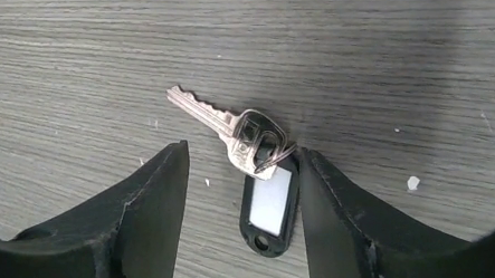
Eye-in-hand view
the thin silvery key distance along gripper axis	1 centimeter
